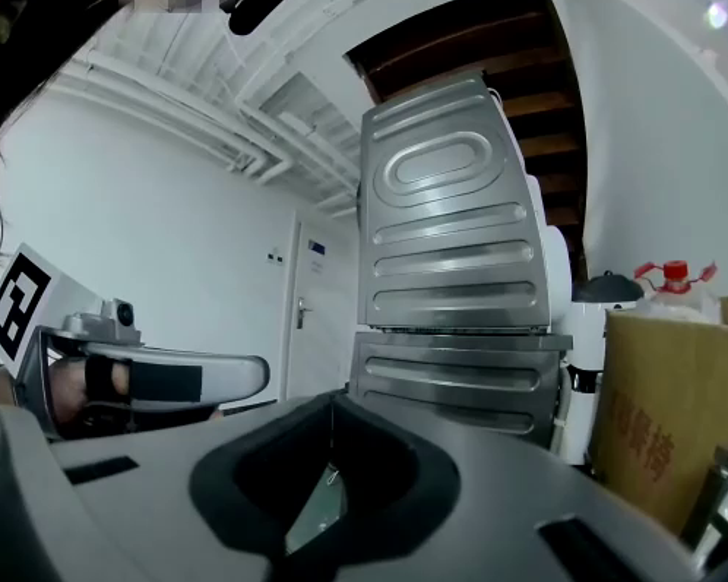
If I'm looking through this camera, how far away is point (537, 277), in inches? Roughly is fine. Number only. 16
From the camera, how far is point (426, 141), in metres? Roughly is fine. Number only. 0.58
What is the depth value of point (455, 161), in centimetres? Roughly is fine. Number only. 53
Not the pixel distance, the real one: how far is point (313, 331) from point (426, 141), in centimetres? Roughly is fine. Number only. 213
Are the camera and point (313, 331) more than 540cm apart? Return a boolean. False
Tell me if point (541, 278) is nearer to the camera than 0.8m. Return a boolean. True
